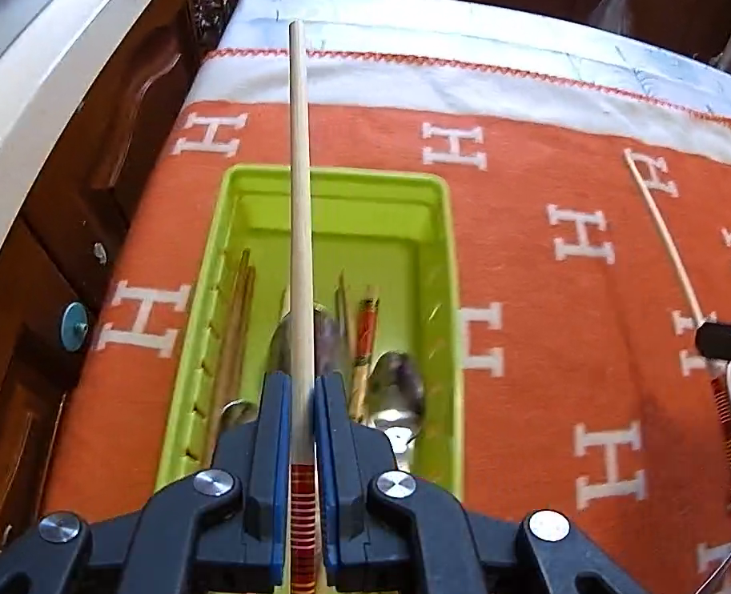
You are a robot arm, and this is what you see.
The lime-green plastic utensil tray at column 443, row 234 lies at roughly 0.245 m from the camera.
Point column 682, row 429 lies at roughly 0.245 m from the camera.
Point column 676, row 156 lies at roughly 0.367 m from the camera.
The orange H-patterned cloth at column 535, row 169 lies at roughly 0.335 m from the camera.
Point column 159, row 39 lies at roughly 0.415 m from the camera.
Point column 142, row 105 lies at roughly 0.402 m from the camera.
